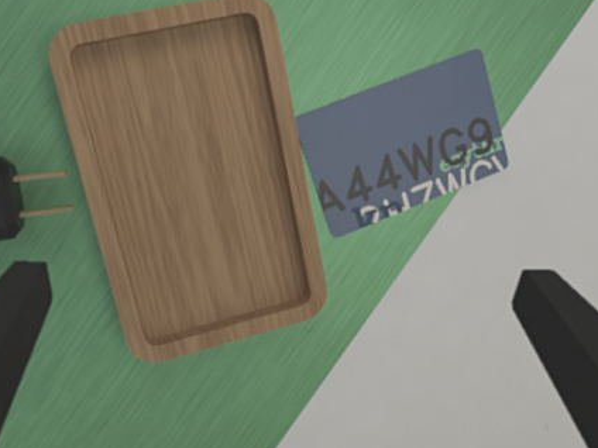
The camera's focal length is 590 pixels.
deeper object, the surface at (528, 393) vs the surface at (224, 362) ... the surface at (528, 393)
deeper object, the surface at (531, 0) vs the surface at (85, 228) ... the surface at (531, 0)
the card near (402, 142) / the tray near (192, 172) distance ... 8.9 centimeters
the surface at (246, 328) observed depth ... 23.4 centimeters
